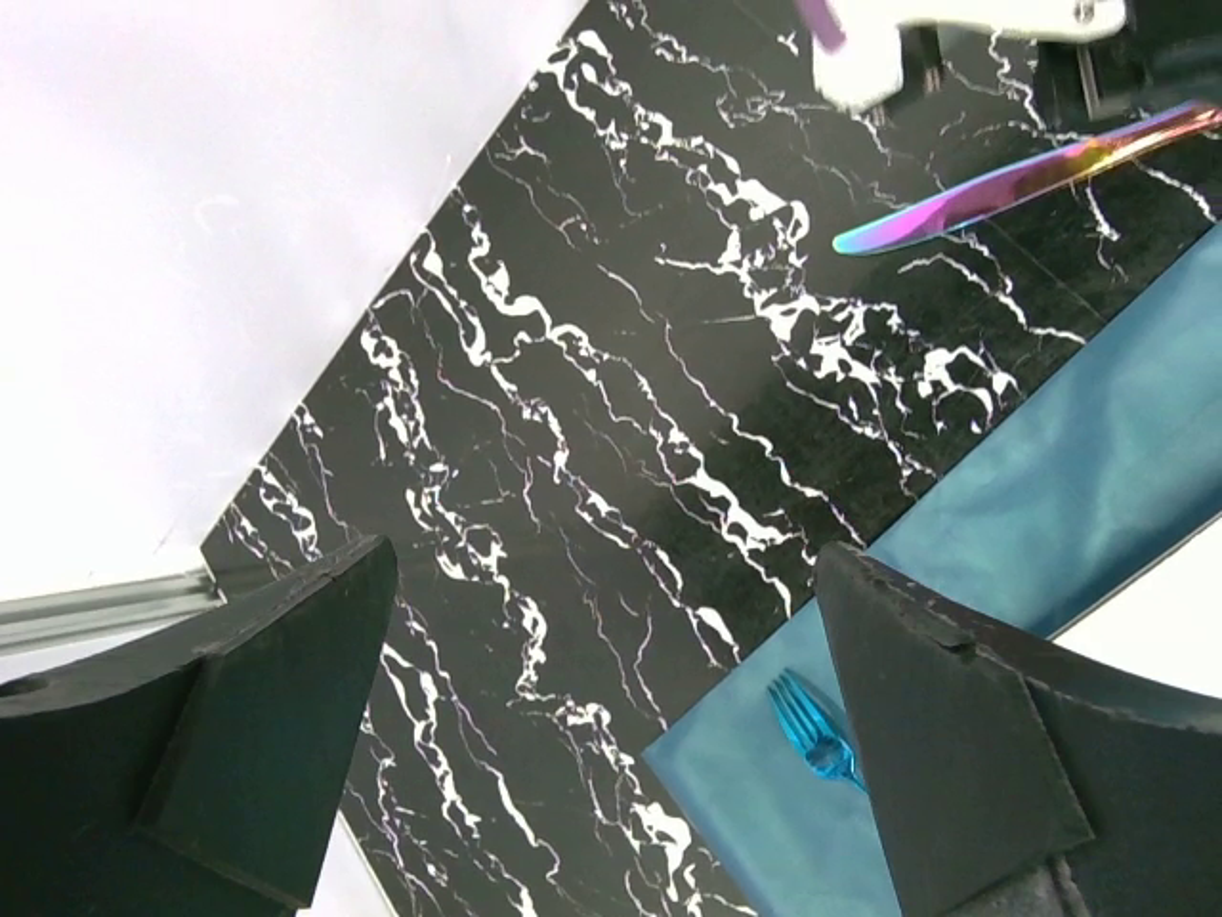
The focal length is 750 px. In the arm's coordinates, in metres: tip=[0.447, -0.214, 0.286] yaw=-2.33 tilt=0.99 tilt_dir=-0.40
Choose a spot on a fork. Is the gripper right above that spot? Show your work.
Fork: at (816, 740)
Where the gripper would land: (852, 522)
Error right in the image: about -0.015 m
Error up in the image: about -0.113 m
Image right, in the arm's axes = (cos(yaw), sin(yaw)) = (cos(-2.33), sin(-2.33)) = (-0.688, -0.725)
Image up, in the arm's axes = (-sin(yaw), cos(yaw)) = (0.725, -0.688)
Move = error right * image right + error up * image up = -0.015 * (-0.688, -0.725) + (-0.113) * (0.725, -0.688) = (-0.072, 0.089) m
Target = tip + move = (0.447, -0.214) + (-0.072, 0.089) = (0.375, -0.125) m
Distance to move = sqrt((-0.072)^2 + 0.089^2) = 0.114 m
Lined up (within 0.02 m)? 0.114 >= 0.02, so no
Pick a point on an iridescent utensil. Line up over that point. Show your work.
Iridescent utensil: at (1003, 190)
Where the gripper would land: (852, 522)
Error right in the image: about 0.072 m
Error up in the image: about 0.162 m
Image right, in the arm's axes = (cos(yaw), sin(yaw)) = (cos(-2.33), sin(-2.33)) = (-0.688, -0.725)
Image up, in the arm's axes = (-sin(yaw), cos(yaw)) = (0.725, -0.688)
Move = error right * image right + error up * image up = 0.072 * (-0.688, -0.725) + 0.162 * (0.725, -0.688) = (0.068, -0.164) m
Target = tip + move = (0.447, -0.214) + (0.068, -0.164) = (0.515, -0.378) m
Distance to move = sqrt(0.068^2 + (-0.164)^2) = 0.178 m
Lined up before moving (within 0.02 m)? 0.178 >= 0.02, so no
